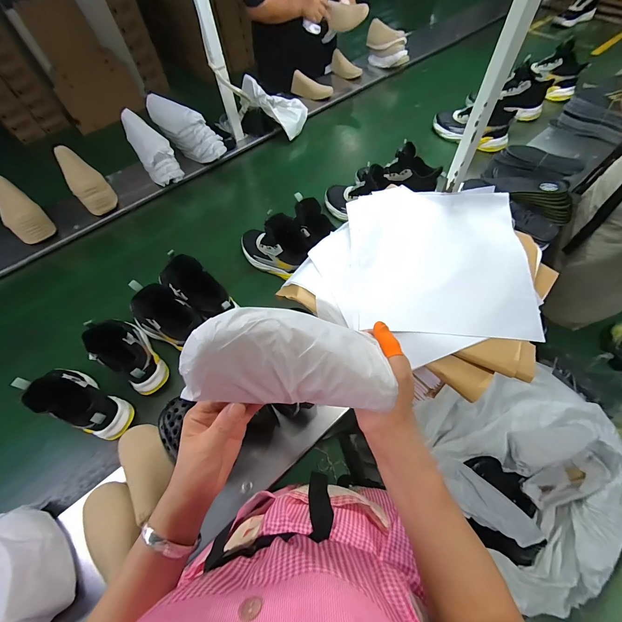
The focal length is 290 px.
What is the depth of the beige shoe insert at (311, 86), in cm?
129.7
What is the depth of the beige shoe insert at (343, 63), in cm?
143.8
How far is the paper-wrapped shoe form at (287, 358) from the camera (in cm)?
27.3
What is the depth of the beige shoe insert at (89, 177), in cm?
98.3
